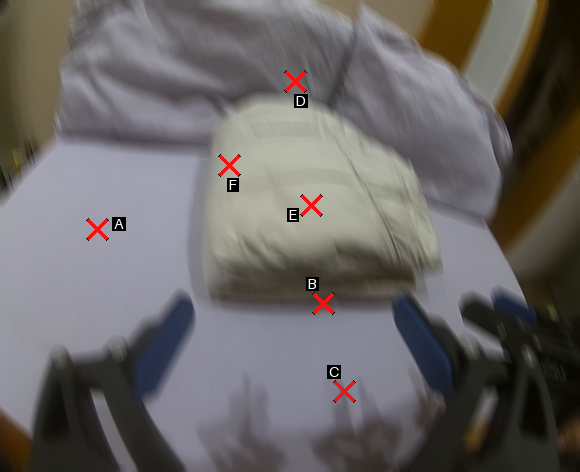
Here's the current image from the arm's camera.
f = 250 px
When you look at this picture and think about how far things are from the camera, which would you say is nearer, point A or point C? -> point C
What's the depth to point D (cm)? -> approximately 38.5 cm
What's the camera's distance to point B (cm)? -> approximately 28.1 cm
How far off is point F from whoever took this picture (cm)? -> approximately 25.5 cm
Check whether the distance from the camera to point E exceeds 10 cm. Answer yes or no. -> yes
